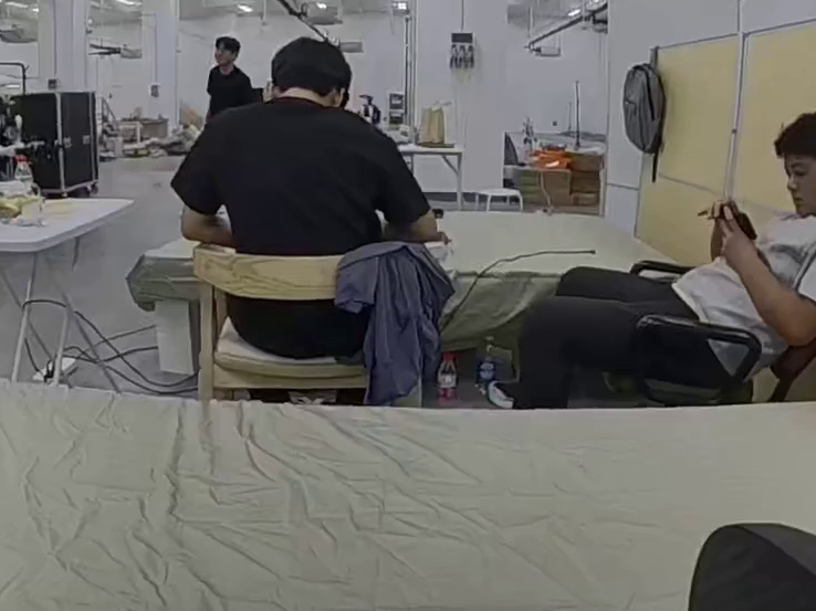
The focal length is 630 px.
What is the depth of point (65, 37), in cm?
710.2
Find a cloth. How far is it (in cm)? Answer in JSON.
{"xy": [394, 283], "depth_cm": 134.5}
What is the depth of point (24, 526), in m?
0.719
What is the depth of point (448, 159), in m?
4.995
